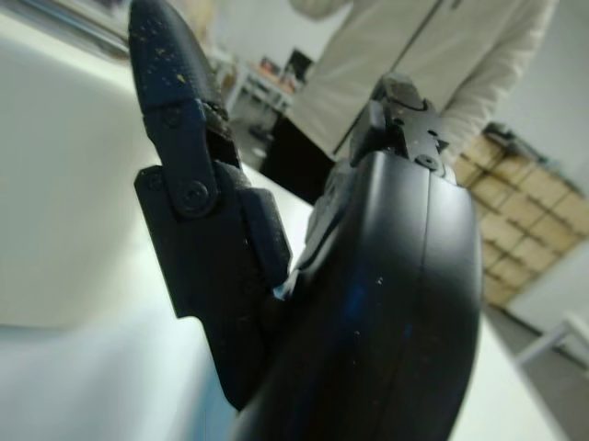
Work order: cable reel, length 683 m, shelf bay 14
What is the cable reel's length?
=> 683 m
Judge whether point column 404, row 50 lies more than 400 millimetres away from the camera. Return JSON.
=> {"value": true}
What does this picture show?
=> A black robotic gripper fills the foreground over a pale surface, with a person in a light jacket standing behind it in a room.
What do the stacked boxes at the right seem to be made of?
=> They seem to be made of cardboard.
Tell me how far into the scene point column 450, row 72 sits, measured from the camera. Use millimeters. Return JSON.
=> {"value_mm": 542}
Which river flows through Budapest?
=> The Danube
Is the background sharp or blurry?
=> Somewhat blurry
